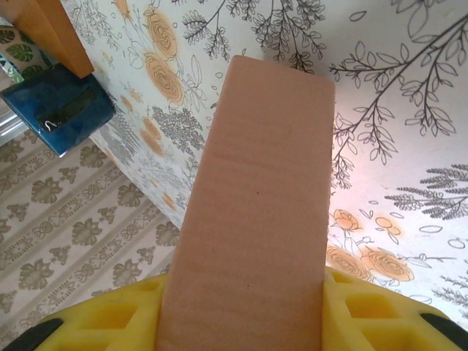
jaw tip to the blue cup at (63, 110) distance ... 28.9 cm
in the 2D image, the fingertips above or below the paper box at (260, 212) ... below
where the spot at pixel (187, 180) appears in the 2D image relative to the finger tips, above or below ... above
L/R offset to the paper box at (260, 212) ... right: 0.6 cm
